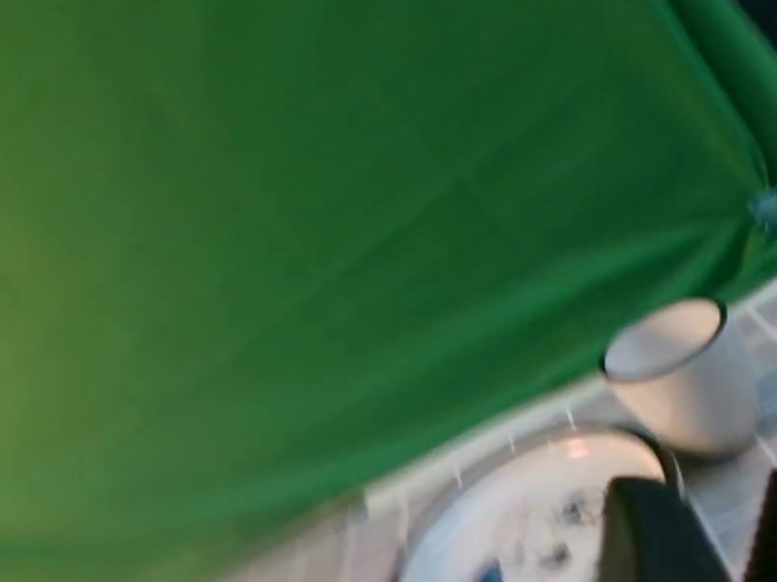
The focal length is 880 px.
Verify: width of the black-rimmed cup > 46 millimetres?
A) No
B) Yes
B) Yes
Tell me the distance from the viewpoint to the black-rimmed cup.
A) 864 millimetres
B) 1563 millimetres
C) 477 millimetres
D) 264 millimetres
C) 477 millimetres
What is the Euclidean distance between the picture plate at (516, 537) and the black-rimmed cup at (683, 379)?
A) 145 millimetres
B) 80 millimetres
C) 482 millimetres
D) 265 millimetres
A) 145 millimetres
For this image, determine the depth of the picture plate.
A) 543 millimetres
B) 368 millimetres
A) 543 millimetres
